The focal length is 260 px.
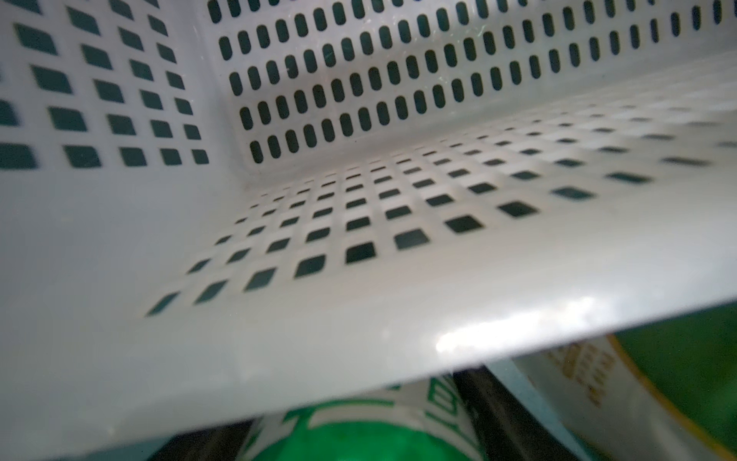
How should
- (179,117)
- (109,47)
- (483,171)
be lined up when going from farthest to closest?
(179,117) > (109,47) > (483,171)

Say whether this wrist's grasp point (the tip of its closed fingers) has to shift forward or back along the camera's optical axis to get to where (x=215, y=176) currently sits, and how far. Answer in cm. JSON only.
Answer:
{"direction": "forward", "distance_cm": 2.4}

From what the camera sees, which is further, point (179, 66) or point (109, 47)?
point (179, 66)

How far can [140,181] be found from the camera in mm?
89

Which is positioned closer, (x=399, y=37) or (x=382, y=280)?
(x=382, y=280)

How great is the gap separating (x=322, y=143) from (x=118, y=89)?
0.250 feet

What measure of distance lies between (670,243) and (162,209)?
12.7cm

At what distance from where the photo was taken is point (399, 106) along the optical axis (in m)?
0.13

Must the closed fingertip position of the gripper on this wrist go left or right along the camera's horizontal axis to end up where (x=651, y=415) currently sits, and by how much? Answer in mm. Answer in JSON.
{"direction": "right", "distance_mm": 58}

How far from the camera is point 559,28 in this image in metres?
0.12

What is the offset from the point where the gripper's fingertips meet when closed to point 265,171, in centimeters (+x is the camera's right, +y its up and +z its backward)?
(-5.1, 7.5, -3.7)

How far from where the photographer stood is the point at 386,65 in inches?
4.95

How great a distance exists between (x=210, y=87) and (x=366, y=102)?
0.248ft

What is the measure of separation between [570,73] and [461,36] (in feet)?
0.18

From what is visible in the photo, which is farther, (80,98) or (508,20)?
(508,20)

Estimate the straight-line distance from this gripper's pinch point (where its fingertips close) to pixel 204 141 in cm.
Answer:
11.5

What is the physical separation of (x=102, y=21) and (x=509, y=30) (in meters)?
0.16

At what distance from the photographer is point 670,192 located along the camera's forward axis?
0.127 ft

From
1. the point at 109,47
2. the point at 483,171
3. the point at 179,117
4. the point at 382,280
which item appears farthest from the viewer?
the point at 179,117

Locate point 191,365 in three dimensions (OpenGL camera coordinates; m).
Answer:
(-0.026, -0.020, -0.038)

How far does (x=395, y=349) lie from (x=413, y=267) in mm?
12

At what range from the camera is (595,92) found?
0.12 metres

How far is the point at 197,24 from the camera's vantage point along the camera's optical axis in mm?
122

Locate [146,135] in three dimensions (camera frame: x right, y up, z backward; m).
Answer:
(-0.080, 0.030, -0.094)

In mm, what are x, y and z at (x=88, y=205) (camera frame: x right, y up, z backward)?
(-78, 5, -73)

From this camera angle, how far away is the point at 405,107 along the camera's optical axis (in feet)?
0.42

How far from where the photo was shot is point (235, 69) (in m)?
0.12
